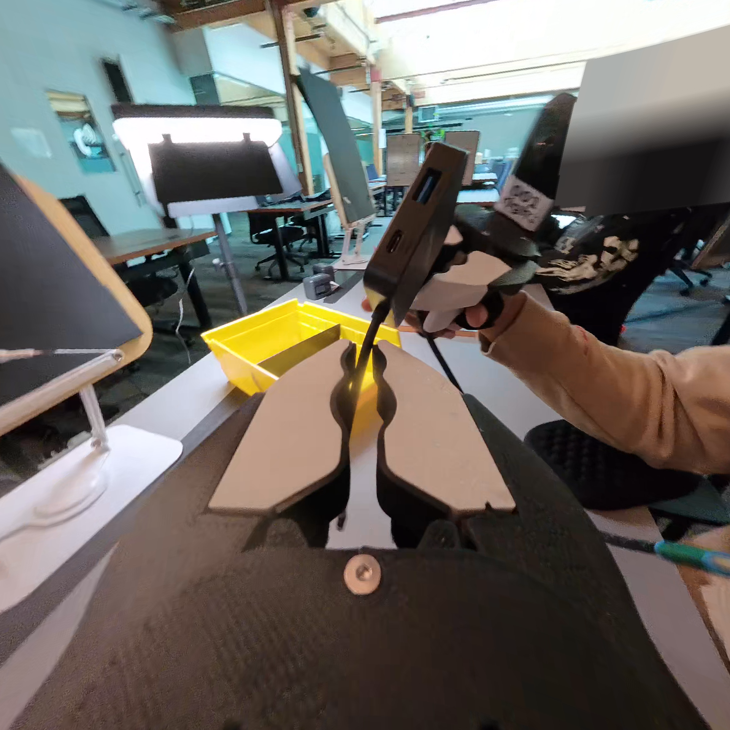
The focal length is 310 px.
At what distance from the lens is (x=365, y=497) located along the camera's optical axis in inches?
14.60

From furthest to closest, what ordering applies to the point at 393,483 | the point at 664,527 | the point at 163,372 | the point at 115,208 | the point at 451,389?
the point at 115,208, the point at 163,372, the point at 664,527, the point at 451,389, the point at 393,483

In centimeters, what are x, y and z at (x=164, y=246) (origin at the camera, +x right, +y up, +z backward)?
(-110.8, 65.6, -169.1)

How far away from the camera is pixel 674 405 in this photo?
1.140ft

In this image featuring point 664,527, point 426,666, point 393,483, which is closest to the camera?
point 426,666

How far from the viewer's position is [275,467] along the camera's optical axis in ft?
0.236

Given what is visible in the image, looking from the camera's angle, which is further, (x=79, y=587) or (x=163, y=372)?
(x=163, y=372)

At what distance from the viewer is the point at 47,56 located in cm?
334.2

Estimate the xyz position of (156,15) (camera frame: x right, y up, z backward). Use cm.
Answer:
(-275.8, 461.5, -404.3)

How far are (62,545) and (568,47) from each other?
710.6 cm

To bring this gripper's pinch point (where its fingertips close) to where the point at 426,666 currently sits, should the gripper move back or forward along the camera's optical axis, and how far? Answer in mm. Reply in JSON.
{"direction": "back", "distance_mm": 103}

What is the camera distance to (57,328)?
33.6cm

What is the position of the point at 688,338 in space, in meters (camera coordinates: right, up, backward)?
(2.090, 0.173, -1.980)

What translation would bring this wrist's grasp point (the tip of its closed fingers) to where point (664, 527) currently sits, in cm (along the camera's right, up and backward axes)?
(40.4, -22.9, -26.8)

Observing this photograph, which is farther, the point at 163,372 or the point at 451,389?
the point at 163,372

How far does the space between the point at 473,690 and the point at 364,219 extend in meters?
1.261

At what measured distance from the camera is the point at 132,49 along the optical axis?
4.078 meters

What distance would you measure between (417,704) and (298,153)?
608.1cm

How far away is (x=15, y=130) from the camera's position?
125.88 inches

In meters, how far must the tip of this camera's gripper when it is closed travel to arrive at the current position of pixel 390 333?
0.386

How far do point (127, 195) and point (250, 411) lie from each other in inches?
229.01

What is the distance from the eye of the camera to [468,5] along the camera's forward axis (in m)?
4.336

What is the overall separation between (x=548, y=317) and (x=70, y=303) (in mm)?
533

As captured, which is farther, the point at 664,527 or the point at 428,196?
the point at 664,527

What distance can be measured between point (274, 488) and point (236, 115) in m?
0.531

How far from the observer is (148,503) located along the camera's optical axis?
0.064 m

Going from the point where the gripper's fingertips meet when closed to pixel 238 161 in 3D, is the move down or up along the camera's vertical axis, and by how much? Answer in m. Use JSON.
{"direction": "up", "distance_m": 0.286}
